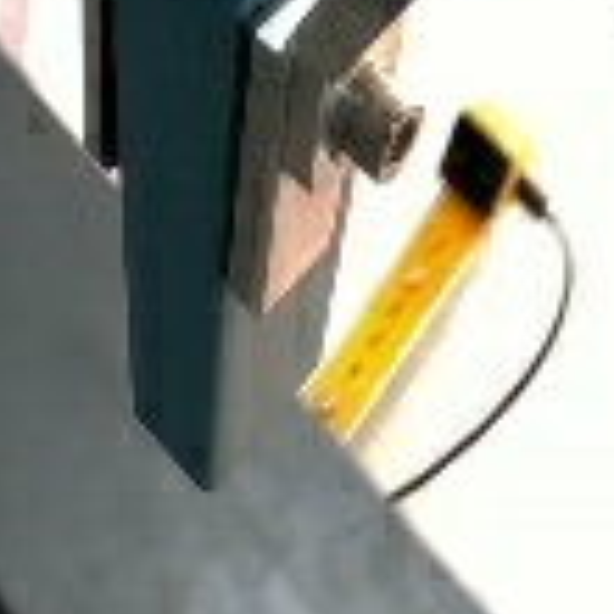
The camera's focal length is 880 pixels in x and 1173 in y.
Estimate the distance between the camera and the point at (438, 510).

22.8 inches

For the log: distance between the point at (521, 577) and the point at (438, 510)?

2.7 inches

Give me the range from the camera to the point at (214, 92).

5.0 inches

